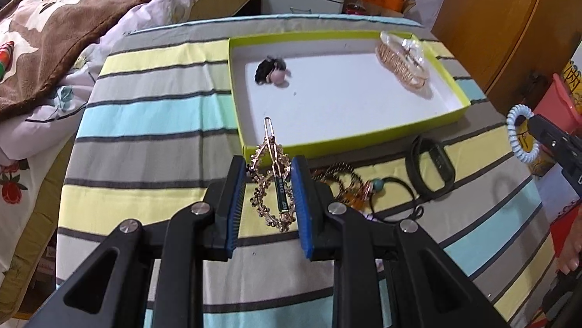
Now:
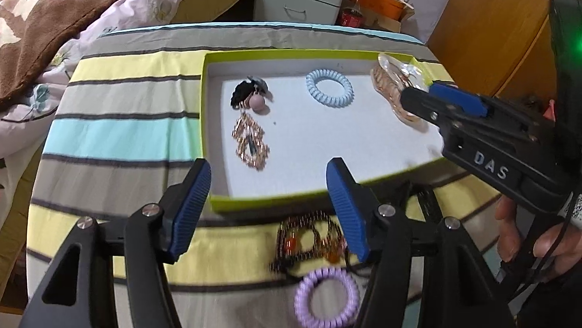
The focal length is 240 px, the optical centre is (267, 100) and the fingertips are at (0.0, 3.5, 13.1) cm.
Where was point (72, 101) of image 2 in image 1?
[104, 91]
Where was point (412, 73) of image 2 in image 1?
[412, 47]
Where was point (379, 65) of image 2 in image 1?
[382, 41]
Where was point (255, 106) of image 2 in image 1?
[276, 80]
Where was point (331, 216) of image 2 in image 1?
[353, 167]
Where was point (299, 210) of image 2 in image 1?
[324, 163]
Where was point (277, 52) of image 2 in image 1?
[291, 35]
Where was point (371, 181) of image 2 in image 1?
[386, 132]
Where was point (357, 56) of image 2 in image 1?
[361, 36]
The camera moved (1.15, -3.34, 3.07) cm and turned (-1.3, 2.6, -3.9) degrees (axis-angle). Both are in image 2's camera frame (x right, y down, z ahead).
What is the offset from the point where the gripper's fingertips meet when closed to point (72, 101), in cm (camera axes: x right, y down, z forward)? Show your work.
Same point in image 1: (104, 91)
Lens distortion: too large to triangulate
Depth by eye ≈ 21.2 cm
Right of the camera ≈ -22.8 cm
Down from the camera ≈ 0.1 cm
Offset = (right, down, depth) − fingertips = (-22.8, 0.1, 21.2) − (0.0, 3.5, 13.1) = (-22.8, -3.4, 8.1) cm
Would the fingertips close on that exact spot? no
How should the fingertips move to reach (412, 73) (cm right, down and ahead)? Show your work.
Same point in image 1: (412, 47)
Lens distortion: too large to triangulate
Depth by eye ≈ 25.5 cm
Right of the camera ≈ 17.8 cm
Down from the camera ≈ -3.3 cm
Offset = (right, down, depth) − fingertips = (17.8, -3.3, 25.5) − (0.0, 3.5, 13.1) = (17.8, -6.8, 12.4) cm
Would the fingertips close on that exact spot? no
